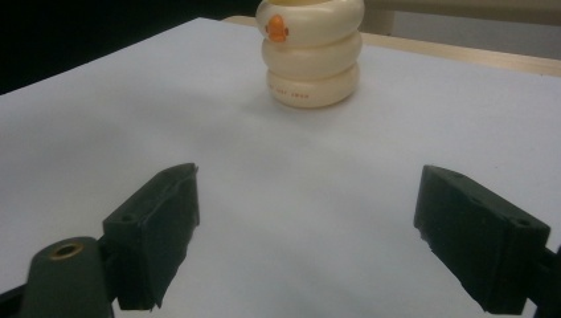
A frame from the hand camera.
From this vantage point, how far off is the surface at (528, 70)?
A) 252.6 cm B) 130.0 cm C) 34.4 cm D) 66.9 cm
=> C
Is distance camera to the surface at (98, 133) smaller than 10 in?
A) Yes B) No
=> B
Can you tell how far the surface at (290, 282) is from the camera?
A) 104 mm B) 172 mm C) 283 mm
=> B
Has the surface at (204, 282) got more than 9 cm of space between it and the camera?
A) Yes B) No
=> A
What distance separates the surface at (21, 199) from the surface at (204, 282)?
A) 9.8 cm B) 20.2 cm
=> B
